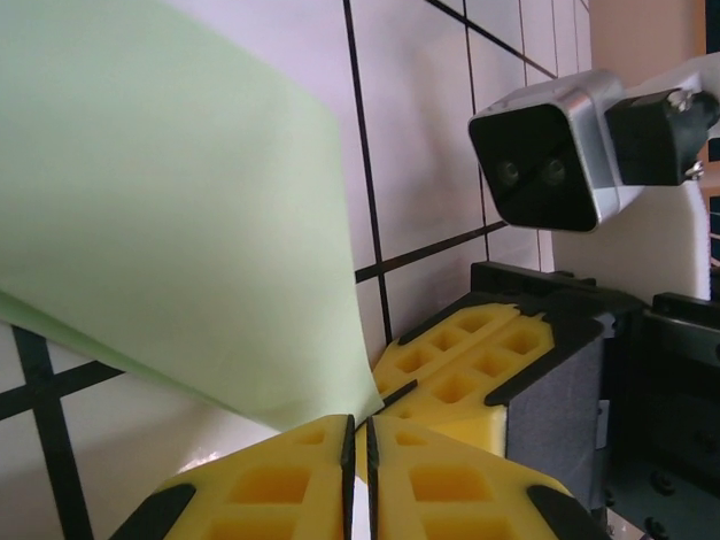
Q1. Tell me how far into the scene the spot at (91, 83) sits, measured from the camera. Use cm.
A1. 7.7 cm

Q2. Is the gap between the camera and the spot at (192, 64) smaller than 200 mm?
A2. yes

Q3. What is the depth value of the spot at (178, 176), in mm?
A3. 91 mm

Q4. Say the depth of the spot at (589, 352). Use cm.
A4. 12.1 cm

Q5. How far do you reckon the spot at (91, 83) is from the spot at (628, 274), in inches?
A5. 6.1 in

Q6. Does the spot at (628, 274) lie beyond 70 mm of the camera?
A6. yes

